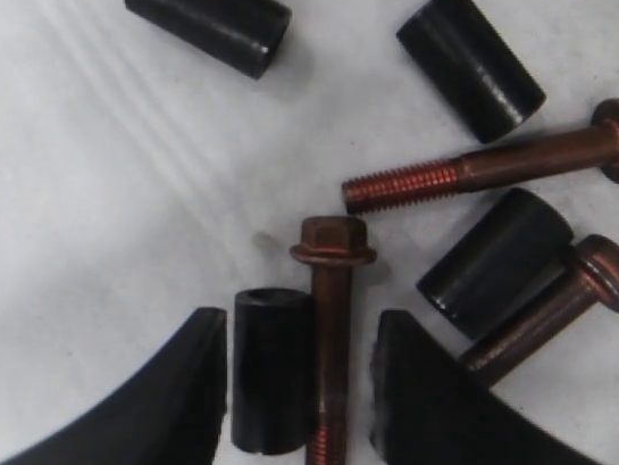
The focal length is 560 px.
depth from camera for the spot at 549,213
I'd say 12.8 cm.
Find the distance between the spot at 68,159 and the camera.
13.3 cm.
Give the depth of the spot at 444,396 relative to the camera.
Approximately 8.4 cm.
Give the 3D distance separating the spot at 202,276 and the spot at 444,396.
approx 7.2 cm
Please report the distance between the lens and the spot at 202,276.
Maybe 13.9 cm.
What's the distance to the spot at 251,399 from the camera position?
It's about 12.5 cm away.
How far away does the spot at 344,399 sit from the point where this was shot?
The camera is 13.7 cm from the spot at 344,399.
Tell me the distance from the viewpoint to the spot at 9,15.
12.8 cm from the camera.
